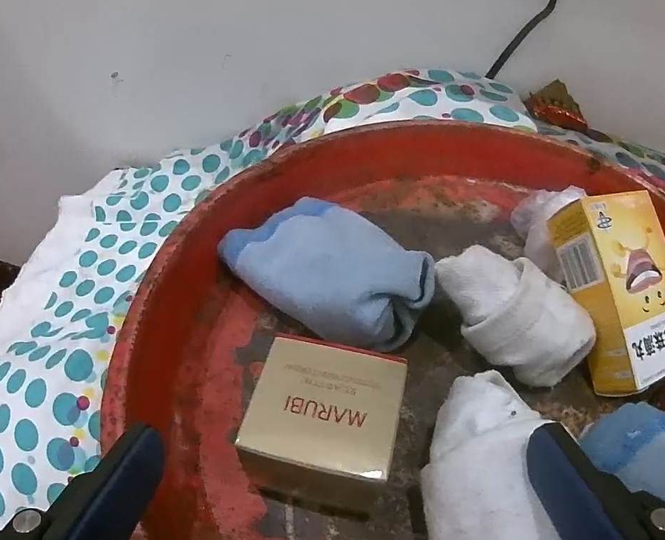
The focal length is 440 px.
Operator: Which is nearest the camera out of the spot at pixel (483, 357) and the spot at pixel (233, 223)? Answer in a sentence.
Robot: The spot at pixel (483, 357) is nearer the lens.
Operator: What distance is there between the spot at pixel (641, 274) and the spot at pixel (381, 194)? Tell me briefly.
Robot: 159 millimeters or so.
Operator: How far into the scene is the spot at pixel (381, 194), counting from the camera? Answer in a sentence.
Robot: The depth is 266 millimeters.
